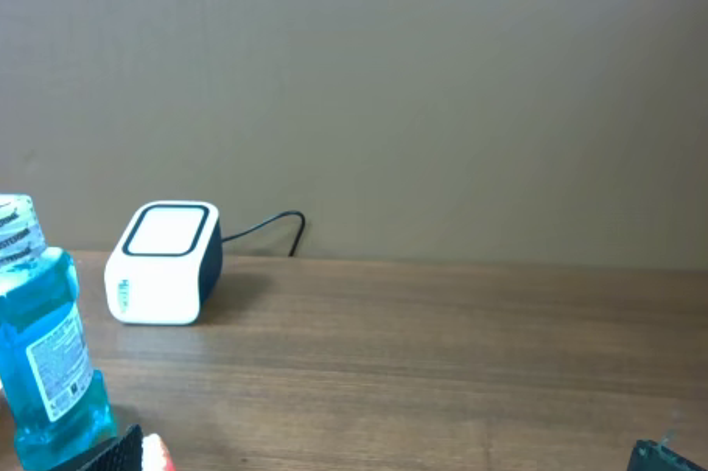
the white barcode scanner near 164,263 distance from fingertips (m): 0.43
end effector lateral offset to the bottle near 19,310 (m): 0.20 left
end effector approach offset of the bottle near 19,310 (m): 0.17
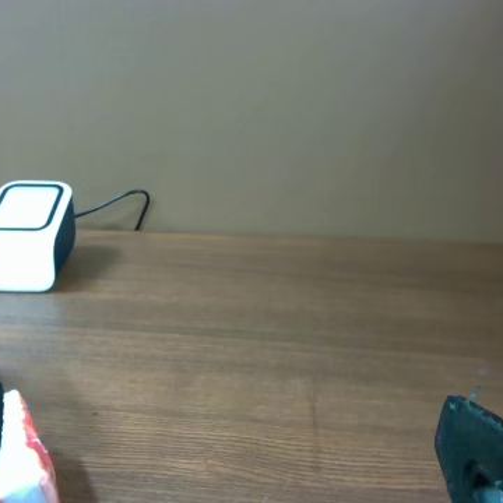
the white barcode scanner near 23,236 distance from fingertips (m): 0.43
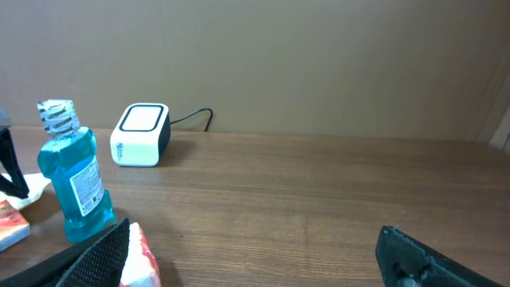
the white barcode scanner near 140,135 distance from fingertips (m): 0.43
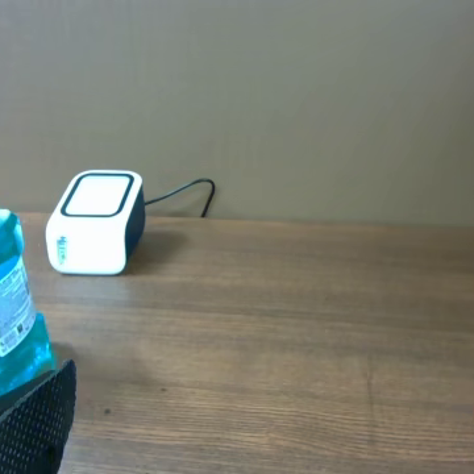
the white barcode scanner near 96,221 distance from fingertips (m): 0.43
